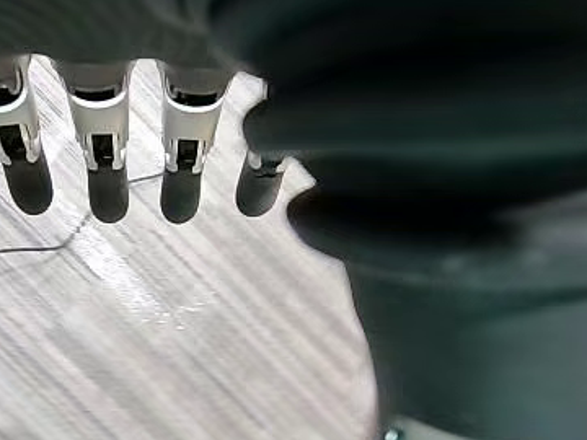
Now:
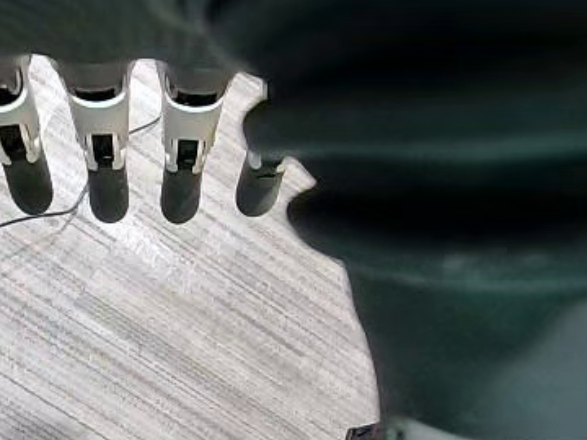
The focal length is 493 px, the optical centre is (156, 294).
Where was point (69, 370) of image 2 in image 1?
[26, 400]
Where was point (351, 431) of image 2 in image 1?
out of view
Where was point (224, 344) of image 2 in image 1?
[186, 401]
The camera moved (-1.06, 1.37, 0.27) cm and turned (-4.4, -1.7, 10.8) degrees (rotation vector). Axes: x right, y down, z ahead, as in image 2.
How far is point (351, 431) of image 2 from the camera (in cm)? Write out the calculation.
Match in image 1: out of view, so can't triangulate
Estimated depth ~ 74.4 cm
